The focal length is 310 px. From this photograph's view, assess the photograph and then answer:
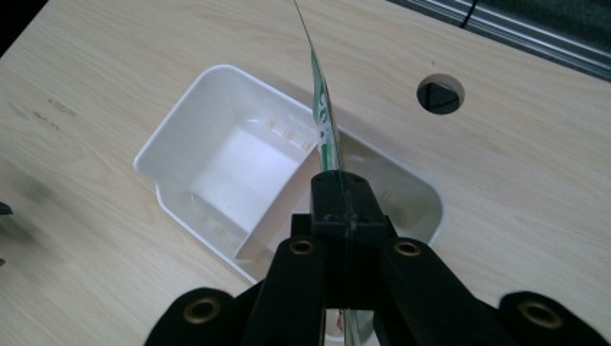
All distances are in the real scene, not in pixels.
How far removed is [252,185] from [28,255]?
0.915ft

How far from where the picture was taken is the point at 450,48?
0.349 meters

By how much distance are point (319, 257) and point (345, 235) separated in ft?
0.047

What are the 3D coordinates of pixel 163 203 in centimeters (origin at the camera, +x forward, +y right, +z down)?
(29.6, -13.4, 3.0)

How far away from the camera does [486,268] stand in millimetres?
289

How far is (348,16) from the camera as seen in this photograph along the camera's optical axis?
0.379m

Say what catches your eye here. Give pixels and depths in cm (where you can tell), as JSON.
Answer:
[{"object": "packet", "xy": [326, 130]}, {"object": "tray", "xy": [180, 137], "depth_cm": 29.5}]

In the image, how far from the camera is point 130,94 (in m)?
0.395

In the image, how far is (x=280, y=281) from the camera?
2.40 inches

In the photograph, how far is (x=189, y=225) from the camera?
29.4 centimetres

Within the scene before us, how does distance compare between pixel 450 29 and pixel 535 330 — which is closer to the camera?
pixel 535 330

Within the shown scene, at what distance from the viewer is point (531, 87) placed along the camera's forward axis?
32.5cm

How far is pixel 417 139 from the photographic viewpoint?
0.329 m

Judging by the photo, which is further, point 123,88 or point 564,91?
point 123,88

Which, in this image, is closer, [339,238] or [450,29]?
[339,238]

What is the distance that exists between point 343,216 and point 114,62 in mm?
449

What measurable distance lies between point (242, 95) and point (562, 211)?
1.071 ft

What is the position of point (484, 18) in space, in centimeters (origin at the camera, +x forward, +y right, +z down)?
(113.4, 65.6, -56.5)
